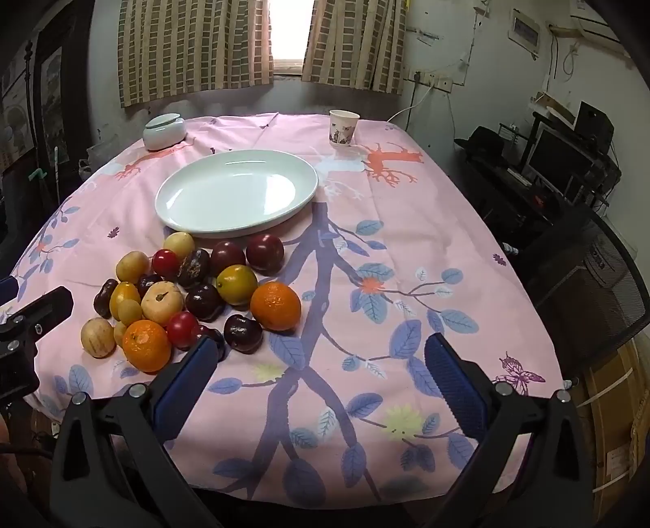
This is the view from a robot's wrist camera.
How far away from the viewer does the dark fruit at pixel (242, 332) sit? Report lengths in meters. Roughly 0.196 meters from the viewpoint.
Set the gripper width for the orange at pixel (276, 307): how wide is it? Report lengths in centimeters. That'd be about 4.5 centimeters.
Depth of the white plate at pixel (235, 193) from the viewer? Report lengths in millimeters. Close to 373 millimeters.
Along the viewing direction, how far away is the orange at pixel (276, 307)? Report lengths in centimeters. Estimated at 20.2 centimeters.
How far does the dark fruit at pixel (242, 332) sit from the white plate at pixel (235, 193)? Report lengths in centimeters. ~25.7 centimeters
